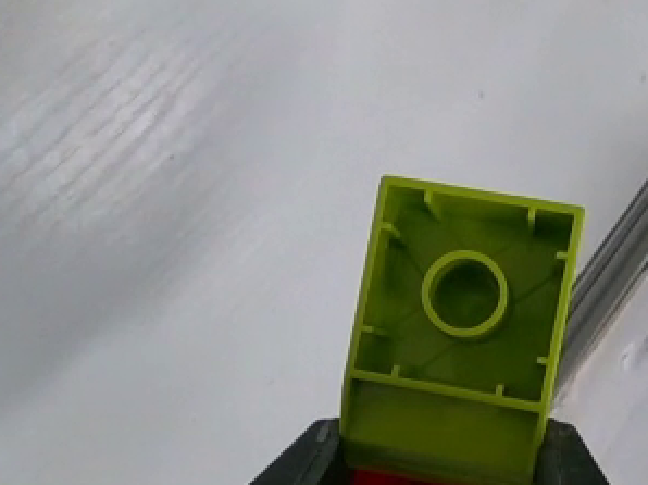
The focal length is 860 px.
Where in the image can you see a green brick? It may not be in the frame, in which case answer "can't see it". Answer: [459, 327]
So is pixel [135, 325] further from the camera than 7 inches, would you say? Answer: yes
Is pixel [588, 51] nearer than 10 inches to the camera or not? Answer: no
